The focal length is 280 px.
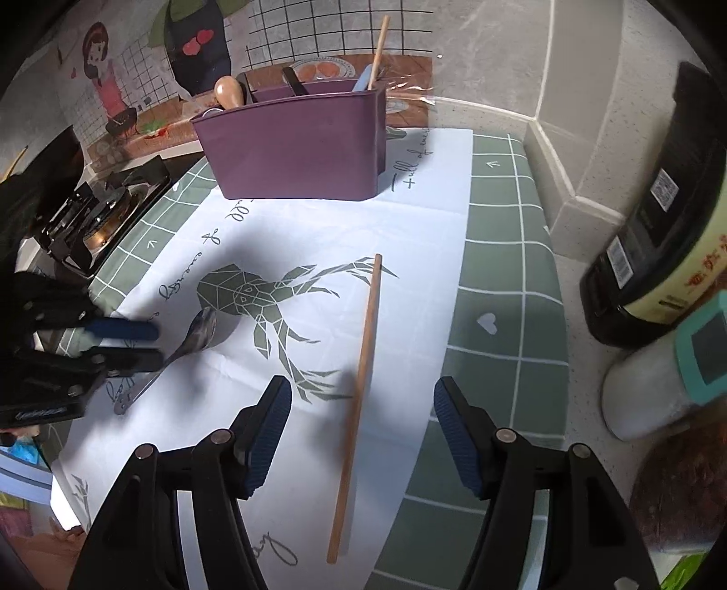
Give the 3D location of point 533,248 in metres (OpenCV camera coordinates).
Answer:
(0.133, -0.046, 0.185)

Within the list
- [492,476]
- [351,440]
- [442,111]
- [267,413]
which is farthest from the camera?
[442,111]

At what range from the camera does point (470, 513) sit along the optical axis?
0.358 feet

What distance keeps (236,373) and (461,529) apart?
0.547 feet

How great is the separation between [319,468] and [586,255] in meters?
0.272

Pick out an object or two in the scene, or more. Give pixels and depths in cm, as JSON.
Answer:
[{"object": "purple holder", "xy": [296, 141], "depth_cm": 20.4}, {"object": "white cloth", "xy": [432, 236], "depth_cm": 21.9}, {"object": "chopstick", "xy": [364, 377], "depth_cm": 16.4}]

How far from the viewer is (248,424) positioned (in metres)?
0.081

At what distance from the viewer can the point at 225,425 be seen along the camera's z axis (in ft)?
0.493

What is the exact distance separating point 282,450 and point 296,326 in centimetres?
8.3

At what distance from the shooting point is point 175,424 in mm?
150

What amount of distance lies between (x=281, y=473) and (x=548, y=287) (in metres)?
0.213

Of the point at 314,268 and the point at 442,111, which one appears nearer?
the point at 314,268

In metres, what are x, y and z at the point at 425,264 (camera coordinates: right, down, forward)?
(0.048, -0.033, 0.205)

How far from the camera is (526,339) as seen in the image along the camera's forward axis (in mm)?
157

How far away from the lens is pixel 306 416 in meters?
0.153

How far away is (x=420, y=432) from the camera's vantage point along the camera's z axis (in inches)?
5.64

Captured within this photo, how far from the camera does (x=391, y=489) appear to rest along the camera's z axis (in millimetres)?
127

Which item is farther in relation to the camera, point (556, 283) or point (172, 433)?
point (556, 283)
